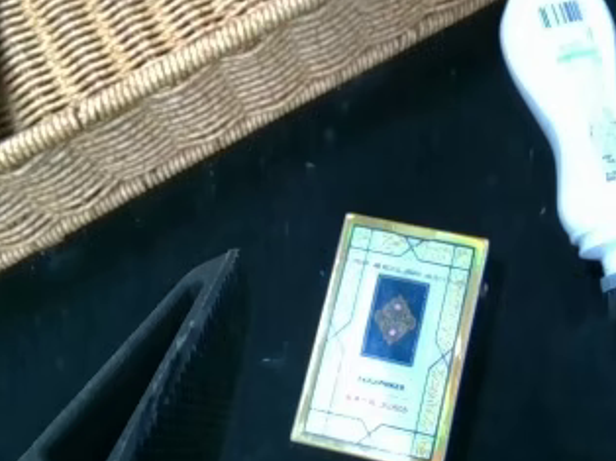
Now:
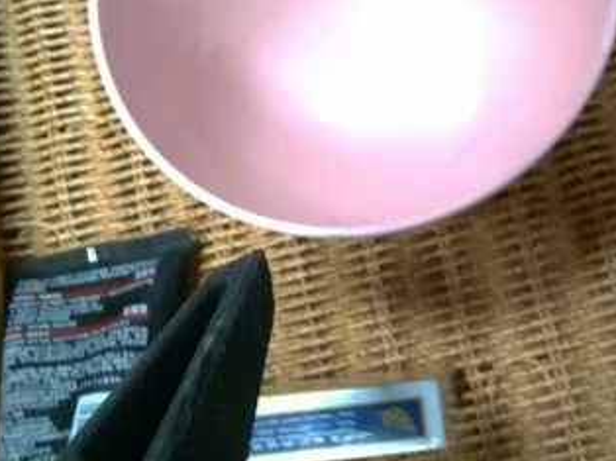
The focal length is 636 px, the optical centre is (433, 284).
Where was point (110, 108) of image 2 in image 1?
out of view
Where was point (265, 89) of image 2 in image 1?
out of view
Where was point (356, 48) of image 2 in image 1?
out of view
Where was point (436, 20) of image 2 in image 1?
out of view
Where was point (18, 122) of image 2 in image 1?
out of view
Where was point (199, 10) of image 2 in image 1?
out of view
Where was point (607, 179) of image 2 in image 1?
out of view
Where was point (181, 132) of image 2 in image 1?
out of view
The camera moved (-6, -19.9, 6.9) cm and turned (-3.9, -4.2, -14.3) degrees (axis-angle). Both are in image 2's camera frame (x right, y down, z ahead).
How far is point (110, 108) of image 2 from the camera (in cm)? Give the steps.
Same point in image 1: out of view, so can't triangulate
Estimated depth ~ 25.7 cm
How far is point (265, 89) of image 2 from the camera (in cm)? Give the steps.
Same point in image 1: out of view, so can't triangulate
Estimated depth ~ 23.3 cm
